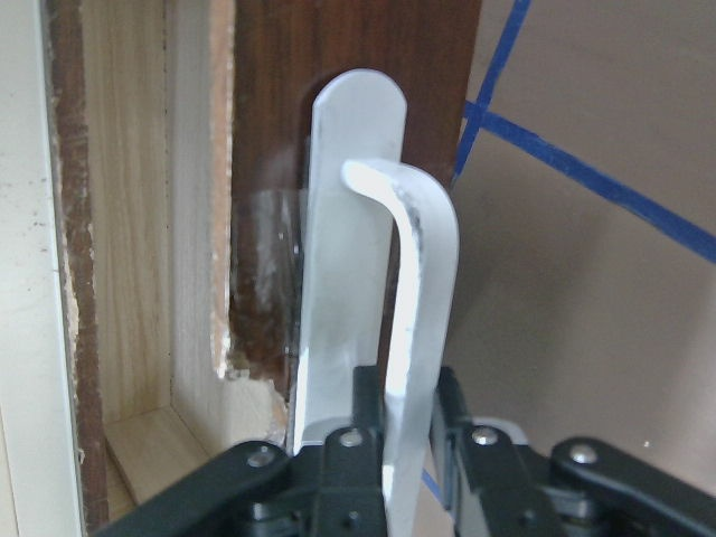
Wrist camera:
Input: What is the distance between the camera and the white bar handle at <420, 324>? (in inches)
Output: 4.8 inches
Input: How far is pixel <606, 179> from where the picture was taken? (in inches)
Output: 9.7 inches
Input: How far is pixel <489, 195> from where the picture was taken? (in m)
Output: 0.299 metres
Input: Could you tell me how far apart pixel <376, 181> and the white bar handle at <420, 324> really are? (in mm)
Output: 35 millimetres
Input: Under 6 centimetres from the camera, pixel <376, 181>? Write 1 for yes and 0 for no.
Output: 0
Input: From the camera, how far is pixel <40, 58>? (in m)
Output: 0.191 metres
